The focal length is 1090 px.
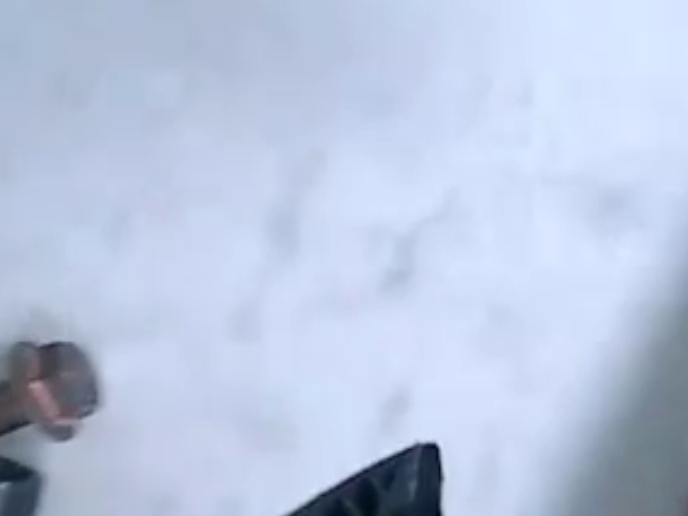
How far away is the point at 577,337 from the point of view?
0.711 feet

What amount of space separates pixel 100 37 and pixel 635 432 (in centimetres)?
13.1

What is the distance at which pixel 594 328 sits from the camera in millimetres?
216

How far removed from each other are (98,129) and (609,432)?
117 mm

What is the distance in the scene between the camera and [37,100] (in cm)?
22.4

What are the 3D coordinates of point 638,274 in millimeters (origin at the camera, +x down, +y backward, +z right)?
(3, -215, 59)

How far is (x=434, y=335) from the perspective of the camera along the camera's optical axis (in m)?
0.219

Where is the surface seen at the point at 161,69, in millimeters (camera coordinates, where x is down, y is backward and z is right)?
(-36, -222, -35)

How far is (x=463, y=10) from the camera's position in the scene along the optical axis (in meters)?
0.217

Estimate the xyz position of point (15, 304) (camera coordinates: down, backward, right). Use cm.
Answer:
(0.9, -22.5, -6.3)

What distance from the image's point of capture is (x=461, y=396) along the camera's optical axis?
0.219 meters

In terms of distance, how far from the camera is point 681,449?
0.707 feet

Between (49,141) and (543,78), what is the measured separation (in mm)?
97

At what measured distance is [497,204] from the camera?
0.713 feet

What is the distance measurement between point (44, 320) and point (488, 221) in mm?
89

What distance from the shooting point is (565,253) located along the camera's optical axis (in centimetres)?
21.7

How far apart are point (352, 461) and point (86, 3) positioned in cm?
10.3
